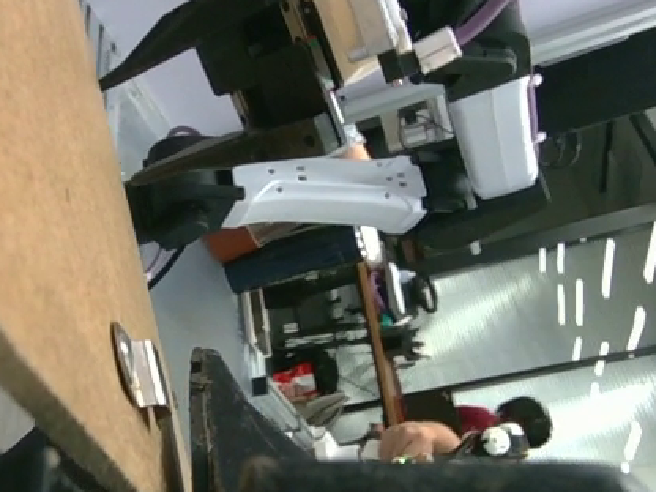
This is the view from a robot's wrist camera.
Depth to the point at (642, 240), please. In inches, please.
177.3 in
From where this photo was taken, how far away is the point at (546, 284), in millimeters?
4449 mm
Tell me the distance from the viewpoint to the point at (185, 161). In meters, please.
0.400 m
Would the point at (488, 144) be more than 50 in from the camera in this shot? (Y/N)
N
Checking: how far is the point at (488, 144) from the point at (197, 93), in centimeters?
47.8 cm
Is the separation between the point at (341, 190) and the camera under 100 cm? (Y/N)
Y
